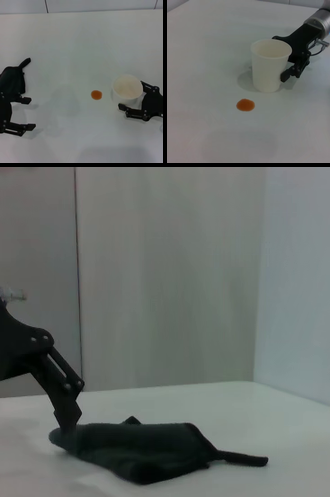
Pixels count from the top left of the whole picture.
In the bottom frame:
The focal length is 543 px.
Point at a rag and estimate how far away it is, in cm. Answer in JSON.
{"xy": [144, 448], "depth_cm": 46.8}
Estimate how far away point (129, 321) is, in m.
1.510
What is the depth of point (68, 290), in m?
1.737
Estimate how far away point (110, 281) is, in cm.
158.1
